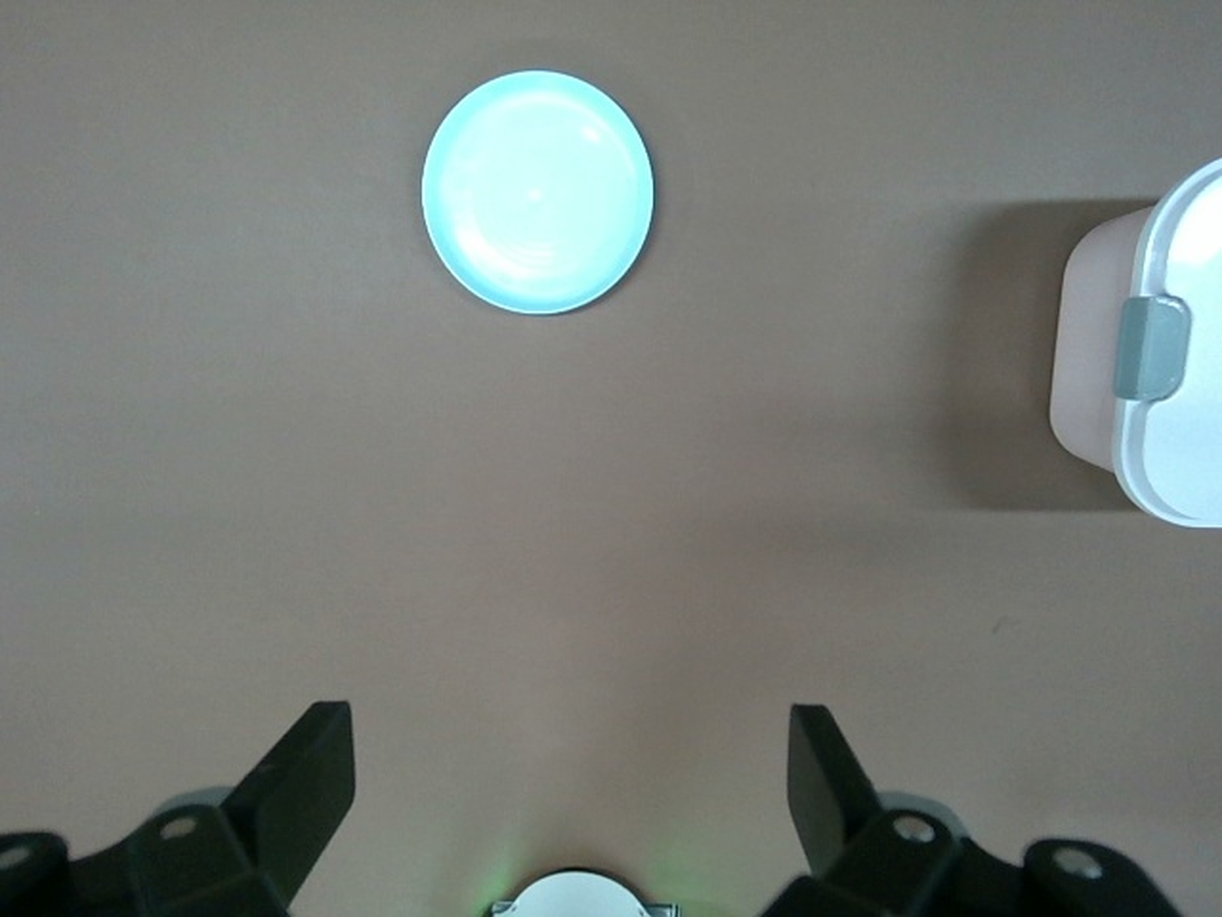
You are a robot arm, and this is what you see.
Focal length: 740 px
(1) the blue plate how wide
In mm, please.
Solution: About 185 mm.
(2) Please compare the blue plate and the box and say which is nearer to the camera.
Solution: The box.
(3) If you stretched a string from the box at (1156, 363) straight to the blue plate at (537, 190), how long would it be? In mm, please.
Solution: About 455 mm.
